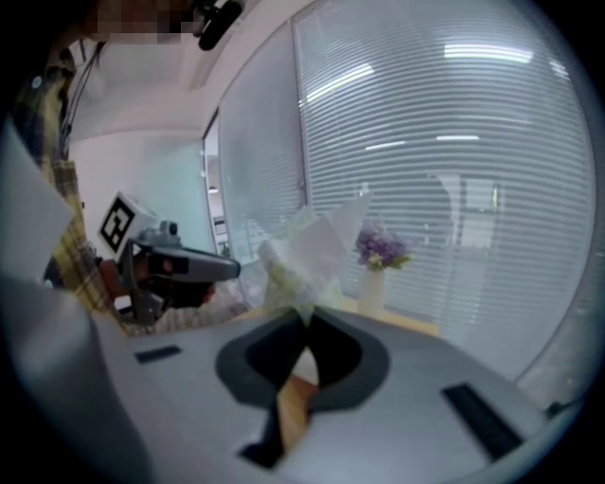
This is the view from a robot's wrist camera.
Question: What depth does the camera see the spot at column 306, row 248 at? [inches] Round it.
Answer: About 4 in from the camera.

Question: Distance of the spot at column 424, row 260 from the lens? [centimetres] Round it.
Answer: It's roughly 34 cm from the lens.

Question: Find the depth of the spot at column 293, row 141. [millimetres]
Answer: 551 mm, roughly.

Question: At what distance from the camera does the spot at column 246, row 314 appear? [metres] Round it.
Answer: About 0.47 m.

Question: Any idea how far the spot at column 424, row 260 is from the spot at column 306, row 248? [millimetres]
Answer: approx 423 mm

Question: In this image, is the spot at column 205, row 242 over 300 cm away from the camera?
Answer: No.

